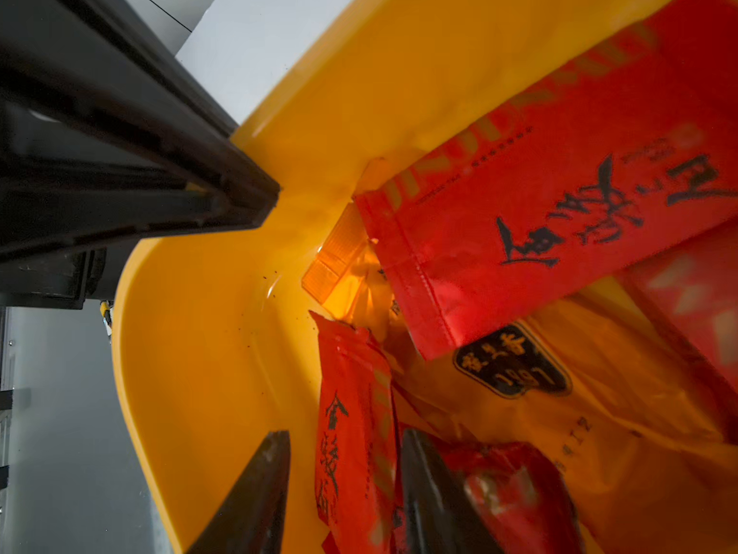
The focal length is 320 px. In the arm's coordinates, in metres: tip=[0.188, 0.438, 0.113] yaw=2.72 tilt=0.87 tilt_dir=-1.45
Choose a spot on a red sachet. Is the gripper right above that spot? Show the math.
Red sachet: pixel (352, 375)
Where the gripper would land: (373, 439)
Error right in the image ≈ -0.009 m
Error up in the image ≈ 0.018 m
Image right, in the arm's axes = (cos(yaw), sin(yaw)) = (cos(2.72), sin(2.72)) = (-0.912, 0.409)
Image up, in the arm's axes = (-sin(yaw), cos(yaw)) = (-0.409, -0.912)
Move = error right × image right + error up × image up = -0.009 × (-0.912, 0.409) + 0.018 × (-0.409, -0.912) = (0.001, -0.020) m
Goal = tip + move = (0.188, 0.438) + (0.001, -0.020) = (0.189, 0.418) m
Length of the move = √(0.001² + (-0.020)²) = 0.02002 m
Lined up (within 0.02 m)? 0.02002 ≥ 0.02, so no
